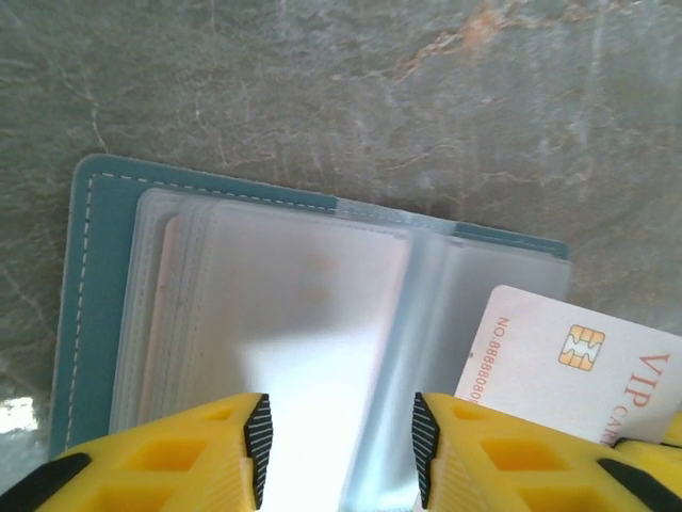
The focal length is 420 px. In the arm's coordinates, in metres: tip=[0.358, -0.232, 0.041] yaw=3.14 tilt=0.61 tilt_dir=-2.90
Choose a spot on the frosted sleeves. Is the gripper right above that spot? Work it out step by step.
Frosted sleeves: pixel (298, 288)
Where the gripper would land: (301, 373)
Offset right in the picture ≈ 0.001 m
Offset up in the picture ≈ 0.024 m
Picture right, in the arm's axes = (cos(yaw), sin(yaw)) = (cos(3.14), sin(3.14)) = (-1.000, 0.002)
Picture up, in the arm's axes = (-sin(yaw), cos(yaw)) = (-0.002, -1.000)
Move = offset right × picture right + offset up × picture up = 0.001 × (-1.000, 0.002) + 0.024 × (-0.002, -1.000) = (-0.001, -0.024) m
New position = tip + move = (0.358, -0.232) + (-0.001, -0.024) = (0.357, -0.256) m
Length of the move = √((-0.001)² + (-0.024)²) = 0.024 m
Lined up (within 0.02 m)? 0.024 ≥ 0.02, so no
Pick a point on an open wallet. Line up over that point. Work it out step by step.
Open wallet: pixel (100, 277)
Where the gripper would land: (301, 373)
Offset right in the picture ≈ -0.040 m
Offset up in the picture ≈ 0.033 m
Picture right, in the arm's axes = (cos(yaw), sin(yaw)) = (cos(3.14), sin(3.14)) = (-1.000, 0.002)
Picture up, in the arm's axes = (-sin(yaw), cos(yaw)) = (-0.002, -1.000)
Move = offset right × picture right + offset up × picture up = -0.040 × (-1.000, 0.002) + 0.033 × (-0.002, -1.000) = (0.040, -0.033) m
New position = tip + move = (0.358, -0.232) + (0.040, -0.033) = (0.398, -0.265) m
Length of the move = √(0.040² + (-0.033)²) = 0.052 m
Lined up before the move (within 0.02 m)? 0.052 ≥ 0.02, so no
